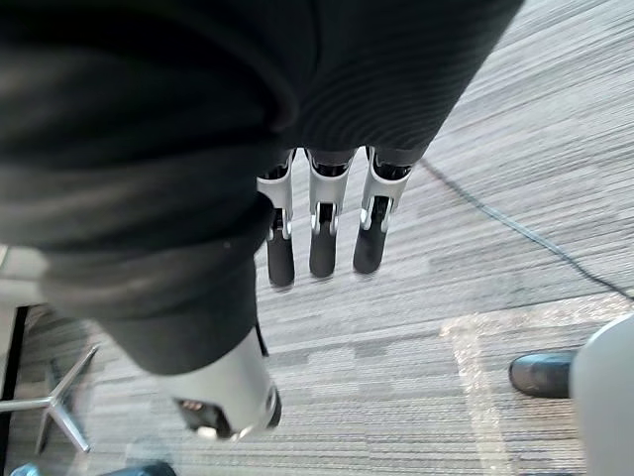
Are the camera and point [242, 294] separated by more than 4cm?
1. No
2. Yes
2
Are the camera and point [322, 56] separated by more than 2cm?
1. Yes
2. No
1
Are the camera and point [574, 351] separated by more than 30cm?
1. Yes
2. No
1
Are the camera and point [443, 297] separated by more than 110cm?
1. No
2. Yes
1
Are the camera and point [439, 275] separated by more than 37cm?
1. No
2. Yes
2
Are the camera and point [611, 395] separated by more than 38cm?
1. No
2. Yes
1
